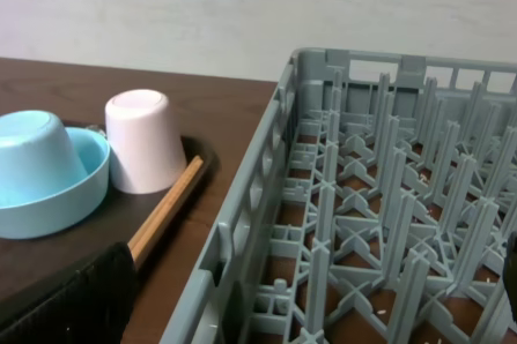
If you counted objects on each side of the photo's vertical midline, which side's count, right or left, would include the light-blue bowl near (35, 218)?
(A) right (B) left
(B) left
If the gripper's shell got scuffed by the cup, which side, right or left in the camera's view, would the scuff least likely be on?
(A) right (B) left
(A) right
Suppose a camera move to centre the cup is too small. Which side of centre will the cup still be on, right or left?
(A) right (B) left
(B) left
